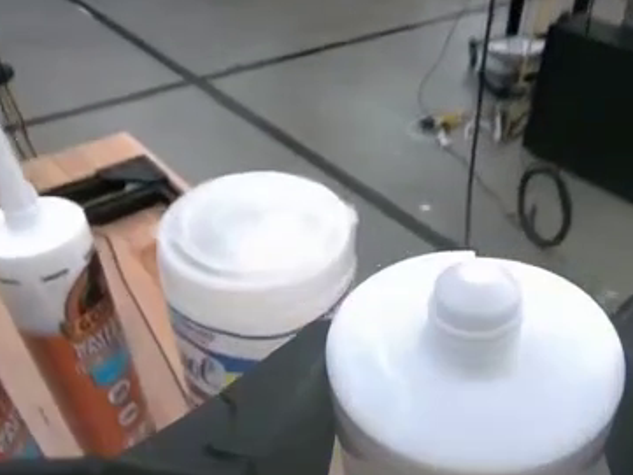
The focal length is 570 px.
**How far would I have to move to get from the spot at (528,27) to the spot at (605,85) in a straight line? Answer in m. A rough figure will do.**
1.65 m

**Taking the spot at (416,353) as the closer one, how much farther is the spot at (528,27)? Answer in m. A rough figure will do.**
3.30 m

**I want to know how far the spot at (121,437) is from the camera. Answer in m. A rough figure will do.**
0.38 m

**Find the distance between the spot at (605,85) and the camera. Answer in m. A rough figure will do.**
1.94 m

**What is the distance between the spot at (432,41) and the spot at (416,353), measured point to point? Answer in m. A rough figure will do.**
3.63 m

**how far is the spot at (2,353) from the spot at (121,437) in real life
Answer in m. A rough figure will do.**
0.20 m

